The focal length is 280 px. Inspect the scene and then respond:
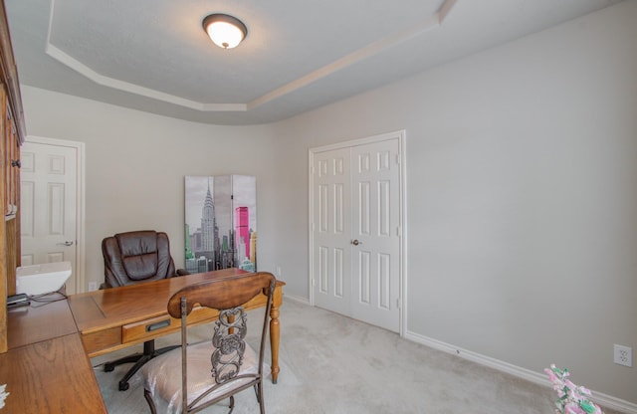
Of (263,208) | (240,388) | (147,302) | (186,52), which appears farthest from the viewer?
(263,208)

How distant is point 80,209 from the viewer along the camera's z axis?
3275 mm

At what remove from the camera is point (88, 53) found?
8.13ft

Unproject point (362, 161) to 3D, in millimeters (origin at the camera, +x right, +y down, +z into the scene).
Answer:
(504, -515, 3215)

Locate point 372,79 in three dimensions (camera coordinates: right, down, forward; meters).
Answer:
(0.55, -1.30, 2.87)

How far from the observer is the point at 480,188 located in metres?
2.40

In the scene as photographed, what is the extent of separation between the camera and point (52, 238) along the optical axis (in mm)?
3105

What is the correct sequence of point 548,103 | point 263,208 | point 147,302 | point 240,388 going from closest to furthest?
point 240,388 < point 147,302 < point 548,103 < point 263,208

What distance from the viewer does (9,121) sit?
135cm

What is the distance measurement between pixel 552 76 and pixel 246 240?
3687 millimetres

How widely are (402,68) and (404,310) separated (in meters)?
2.36

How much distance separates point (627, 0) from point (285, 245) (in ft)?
13.0

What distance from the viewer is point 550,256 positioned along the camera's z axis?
6.86ft

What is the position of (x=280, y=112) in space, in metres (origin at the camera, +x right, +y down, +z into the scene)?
(-0.53, -1.30, 3.90)

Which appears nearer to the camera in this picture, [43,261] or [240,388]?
[240,388]

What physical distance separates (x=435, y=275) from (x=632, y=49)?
207 centimetres

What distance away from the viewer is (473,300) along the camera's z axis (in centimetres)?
244

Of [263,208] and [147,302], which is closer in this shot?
[147,302]

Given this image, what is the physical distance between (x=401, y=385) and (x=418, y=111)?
2.39m

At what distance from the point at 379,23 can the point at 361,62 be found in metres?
0.43

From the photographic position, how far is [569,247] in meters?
2.02

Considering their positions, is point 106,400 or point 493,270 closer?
point 106,400

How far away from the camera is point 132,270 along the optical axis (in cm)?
268
